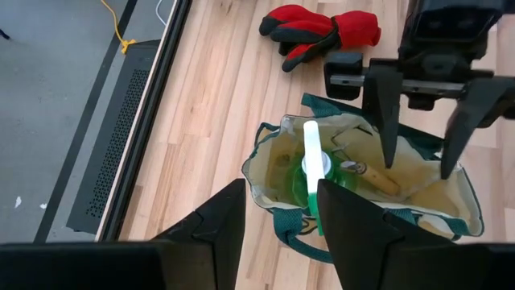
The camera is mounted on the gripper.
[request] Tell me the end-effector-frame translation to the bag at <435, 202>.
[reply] 14.8 cm right / 7.1 cm down / 10.6 cm forward
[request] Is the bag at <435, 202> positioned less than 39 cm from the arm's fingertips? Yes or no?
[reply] yes
